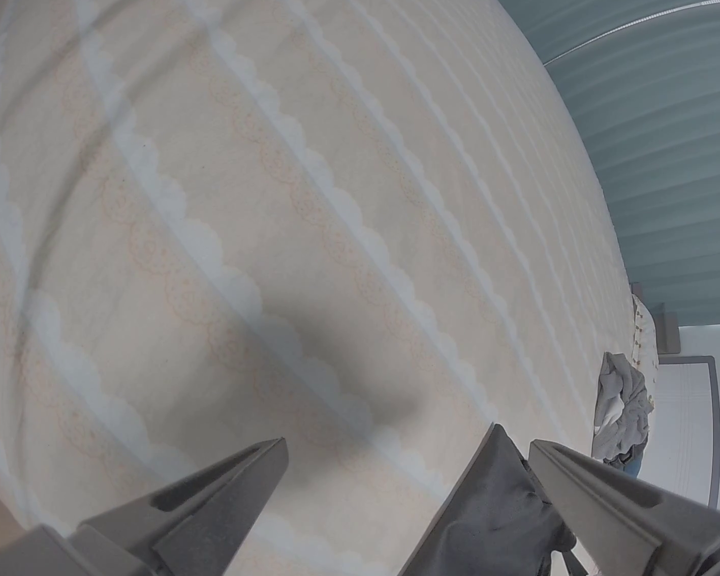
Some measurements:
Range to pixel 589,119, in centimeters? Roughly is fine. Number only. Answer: 86
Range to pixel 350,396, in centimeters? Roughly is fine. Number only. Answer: 14
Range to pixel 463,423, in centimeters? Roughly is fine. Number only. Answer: 17
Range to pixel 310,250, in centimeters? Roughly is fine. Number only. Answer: 14
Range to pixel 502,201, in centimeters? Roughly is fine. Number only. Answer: 25
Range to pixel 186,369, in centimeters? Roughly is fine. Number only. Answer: 10
